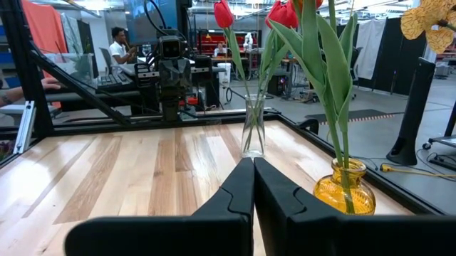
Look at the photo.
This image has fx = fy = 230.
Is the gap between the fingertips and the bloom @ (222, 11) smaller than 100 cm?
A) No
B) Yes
B
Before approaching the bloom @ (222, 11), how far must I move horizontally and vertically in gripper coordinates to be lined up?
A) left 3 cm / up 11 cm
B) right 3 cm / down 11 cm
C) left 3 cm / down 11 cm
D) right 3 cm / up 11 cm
A
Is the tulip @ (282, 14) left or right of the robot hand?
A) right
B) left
A
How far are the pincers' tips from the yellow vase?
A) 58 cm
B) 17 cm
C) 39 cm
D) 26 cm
B
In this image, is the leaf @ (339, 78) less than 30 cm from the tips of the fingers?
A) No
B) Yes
B
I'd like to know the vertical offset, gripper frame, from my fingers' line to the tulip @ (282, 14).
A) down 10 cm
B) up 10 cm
B
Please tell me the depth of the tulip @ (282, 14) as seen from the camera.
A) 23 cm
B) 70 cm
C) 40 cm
C
